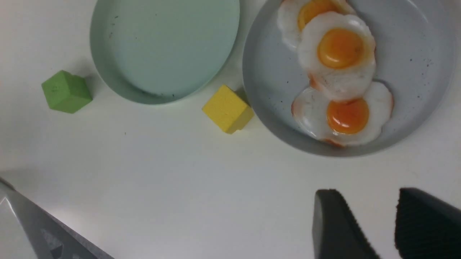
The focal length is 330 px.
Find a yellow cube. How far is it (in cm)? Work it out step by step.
Pixel: (227, 108)
Edge pixels: (212, 96), (245, 125)
Size in the image = sqrt((245 - 212)**2 + (125 - 96)**2) = 44 px
Physical size ~ 4.6 cm
Depth = focal length * physical size / size in the image = 330 * 4.6 / 44 = 34.5 cm
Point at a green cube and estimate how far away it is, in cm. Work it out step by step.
Pixel: (66, 91)
Edge pixels: (48, 104), (85, 79)
Size in the image = sqrt((85 - 48)**2 + (104 - 79)**2) = 45 px
Physical size ~ 5.0 cm
Depth = focal length * physical size / size in the image = 330 * 5.0 / 45 = 36.7 cm
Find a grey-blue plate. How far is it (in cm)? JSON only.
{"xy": [414, 54], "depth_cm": 30.1}
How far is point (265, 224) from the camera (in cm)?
32.9
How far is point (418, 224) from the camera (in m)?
0.10
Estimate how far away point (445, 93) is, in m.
0.28
